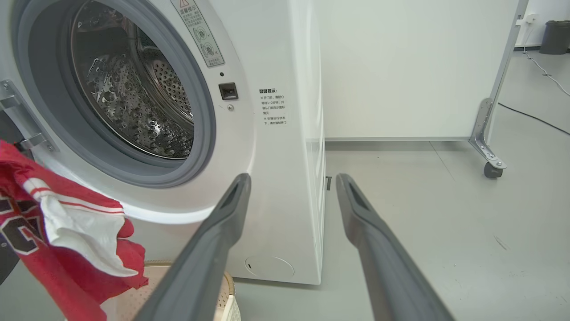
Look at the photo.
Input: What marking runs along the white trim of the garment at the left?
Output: A red stripe
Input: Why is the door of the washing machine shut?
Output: The washing machine's door isn't shut; it is open, and the metal drum inside can be seen.
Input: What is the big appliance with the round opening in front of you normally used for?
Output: It is normally used for washing clothes.
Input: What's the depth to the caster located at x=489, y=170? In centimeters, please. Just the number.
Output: 70
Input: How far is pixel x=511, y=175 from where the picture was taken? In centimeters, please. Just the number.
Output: 71
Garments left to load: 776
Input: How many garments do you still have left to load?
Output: 776 garments
